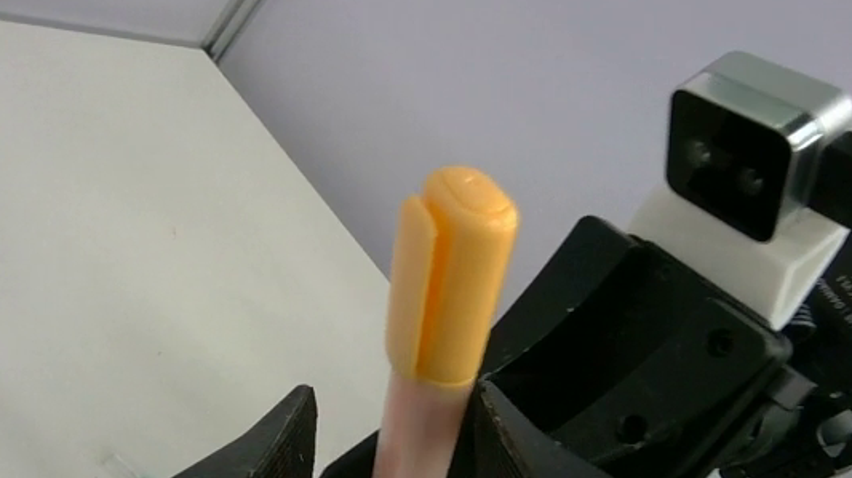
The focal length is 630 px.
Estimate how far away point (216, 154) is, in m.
0.759
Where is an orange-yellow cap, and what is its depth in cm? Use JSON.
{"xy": [457, 227], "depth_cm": 11.3}
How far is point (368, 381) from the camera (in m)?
0.701
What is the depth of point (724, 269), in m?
0.185
